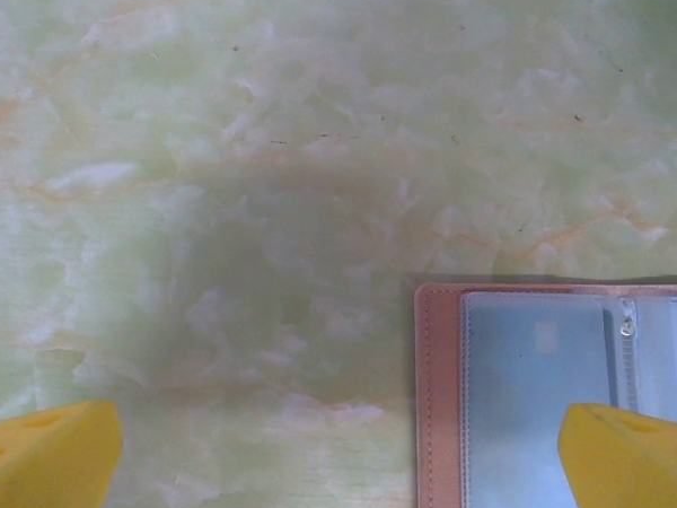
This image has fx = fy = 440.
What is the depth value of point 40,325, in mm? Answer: I'd say 146 millimetres.
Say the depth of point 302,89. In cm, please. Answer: Looks like 16.8 centimetres.
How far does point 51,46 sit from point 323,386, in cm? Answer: The distance is about 15.8 centimetres.
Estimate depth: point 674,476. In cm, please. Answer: Depth: 6.2 centimetres.
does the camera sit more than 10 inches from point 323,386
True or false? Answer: false
